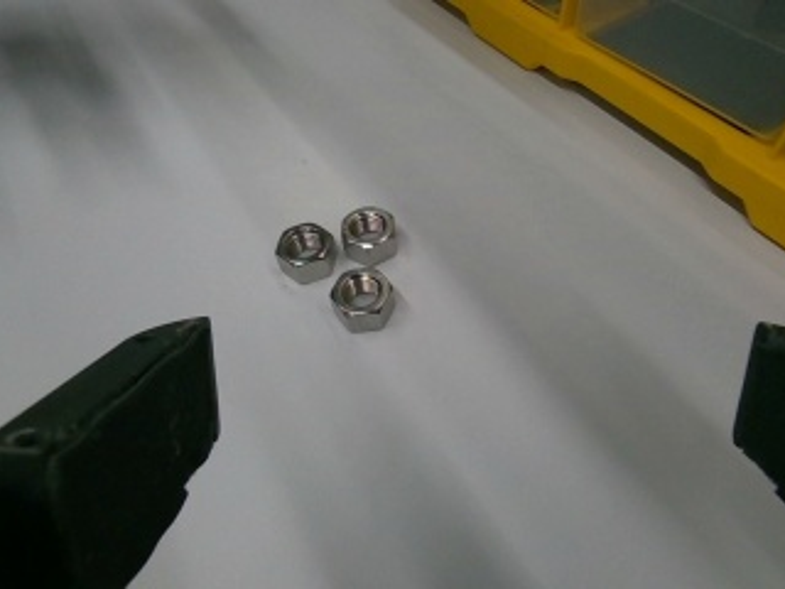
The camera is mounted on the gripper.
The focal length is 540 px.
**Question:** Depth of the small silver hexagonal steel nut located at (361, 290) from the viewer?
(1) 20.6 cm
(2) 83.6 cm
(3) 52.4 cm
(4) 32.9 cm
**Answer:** (1)

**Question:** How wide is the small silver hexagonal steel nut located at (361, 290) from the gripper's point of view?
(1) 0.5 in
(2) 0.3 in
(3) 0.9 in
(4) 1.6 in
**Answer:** (3)

